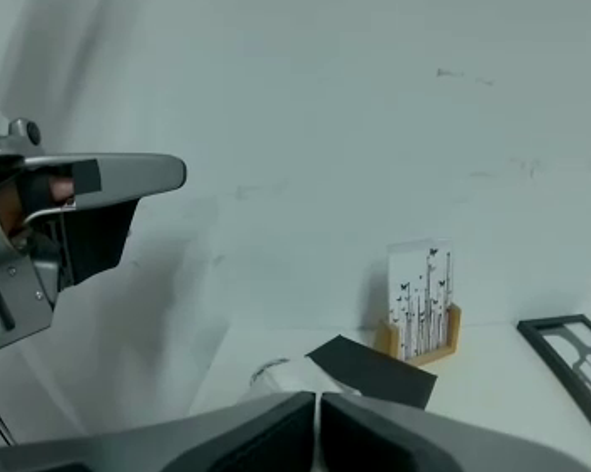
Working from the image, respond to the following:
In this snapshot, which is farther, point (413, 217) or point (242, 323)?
point (242, 323)

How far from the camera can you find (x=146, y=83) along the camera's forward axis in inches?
10.11

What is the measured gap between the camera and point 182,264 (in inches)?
12.51

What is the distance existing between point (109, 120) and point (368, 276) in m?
0.37

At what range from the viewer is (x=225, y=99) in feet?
0.84

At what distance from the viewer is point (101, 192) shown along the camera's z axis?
131 millimetres

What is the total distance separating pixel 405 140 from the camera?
244 millimetres

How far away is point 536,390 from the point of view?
17.5 cm

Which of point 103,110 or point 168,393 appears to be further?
point 168,393

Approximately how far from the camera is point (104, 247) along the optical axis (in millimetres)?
170

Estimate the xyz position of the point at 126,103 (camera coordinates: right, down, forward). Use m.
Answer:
(-0.203, -0.163, 0.266)

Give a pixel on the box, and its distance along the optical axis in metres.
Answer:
(371, 370), 0.198 metres

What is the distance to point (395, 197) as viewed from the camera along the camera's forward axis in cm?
26.2

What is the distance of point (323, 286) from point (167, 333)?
252mm

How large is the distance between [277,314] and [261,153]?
0.20m

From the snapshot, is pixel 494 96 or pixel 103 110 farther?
pixel 103 110

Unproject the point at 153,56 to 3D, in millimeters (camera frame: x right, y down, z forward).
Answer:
(-163, -208, 247)

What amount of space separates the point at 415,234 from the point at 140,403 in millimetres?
563
